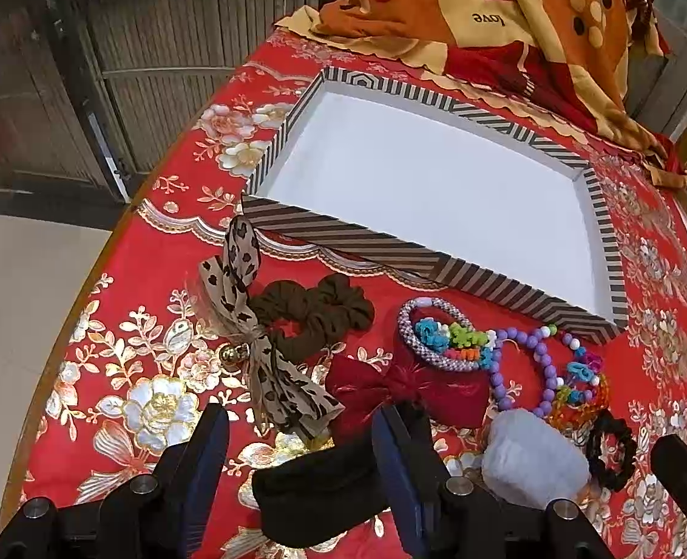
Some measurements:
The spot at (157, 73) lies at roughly 83.5 cm from the camera.
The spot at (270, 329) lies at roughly 22.8 cm from the camera.
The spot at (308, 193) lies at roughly 30.8 cm from the camera.
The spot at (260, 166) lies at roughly 27.4 cm from the camera.
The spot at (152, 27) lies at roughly 70.9 cm from the camera.
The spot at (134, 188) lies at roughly 124.7 cm from the camera.
